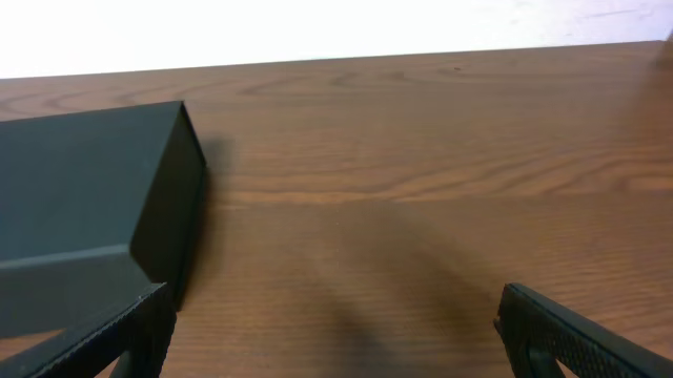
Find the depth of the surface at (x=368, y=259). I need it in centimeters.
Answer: 28.1 cm.
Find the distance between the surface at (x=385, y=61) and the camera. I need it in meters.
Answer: 0.563 m.
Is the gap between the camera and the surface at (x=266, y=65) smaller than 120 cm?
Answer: Yep.
